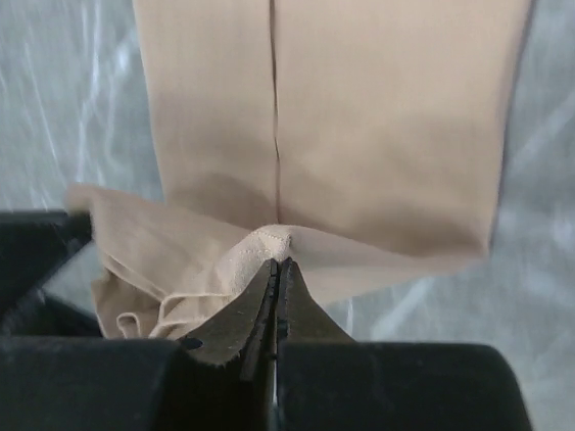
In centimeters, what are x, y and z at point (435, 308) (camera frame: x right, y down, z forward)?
(8.9, 5.6, 23.9)

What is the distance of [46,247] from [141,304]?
0.065m

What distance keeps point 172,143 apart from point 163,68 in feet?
0.167

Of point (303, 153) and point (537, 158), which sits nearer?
point (537, 158)

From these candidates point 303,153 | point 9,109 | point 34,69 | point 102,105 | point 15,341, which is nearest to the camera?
point 15,341

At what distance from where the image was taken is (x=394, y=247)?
23.6cm

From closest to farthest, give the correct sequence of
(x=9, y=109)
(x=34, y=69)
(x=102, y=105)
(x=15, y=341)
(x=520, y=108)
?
1. (x=15, y=341)
2. (x=520, y=108)
3. (x=102, y=105)
4. (x=34, y=69)
5. (x=9, y=109)

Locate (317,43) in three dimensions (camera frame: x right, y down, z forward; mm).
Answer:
(16, -94, 219)

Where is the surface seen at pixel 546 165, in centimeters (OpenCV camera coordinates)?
(12.3, -2.4, 18.7)

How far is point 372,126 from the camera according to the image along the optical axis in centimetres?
22.0

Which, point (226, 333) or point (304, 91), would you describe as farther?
point (304, 91)

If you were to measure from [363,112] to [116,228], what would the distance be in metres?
0.144

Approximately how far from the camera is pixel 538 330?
214 mm

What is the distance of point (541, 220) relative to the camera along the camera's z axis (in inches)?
7.71

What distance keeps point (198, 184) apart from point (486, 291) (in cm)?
20.0

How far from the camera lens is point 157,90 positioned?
0.283 m

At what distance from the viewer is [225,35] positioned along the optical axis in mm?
244

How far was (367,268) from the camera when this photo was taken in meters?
0.202

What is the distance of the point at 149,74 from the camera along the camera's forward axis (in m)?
0.281

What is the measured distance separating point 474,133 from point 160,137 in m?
0.211

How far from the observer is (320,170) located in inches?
9.61

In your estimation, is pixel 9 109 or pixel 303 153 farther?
pixel 9 109
